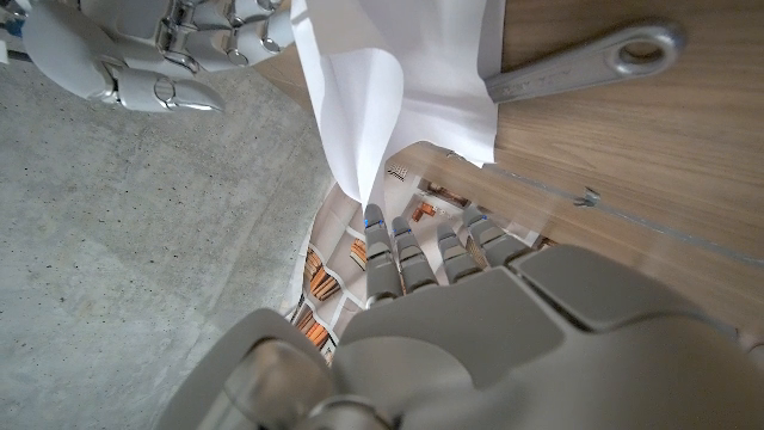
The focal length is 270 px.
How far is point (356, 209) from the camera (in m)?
0.907
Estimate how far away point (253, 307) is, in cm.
103.8
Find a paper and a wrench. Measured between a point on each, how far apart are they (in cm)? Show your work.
Paper: pixel (386, 75), depth ≈ 12.9 cm
Wrench: pixel (601, 61), depth ≈ 12.0 cm
Difference across the image ≈ 9.7 cm
Depth difference = 12.9 - 12.0 = 0.9 cm
Total distance = √(difference across the image² + depth difference²) = √(9.7² + 0.9²) = 9.7 cm
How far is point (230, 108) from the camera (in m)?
0.737
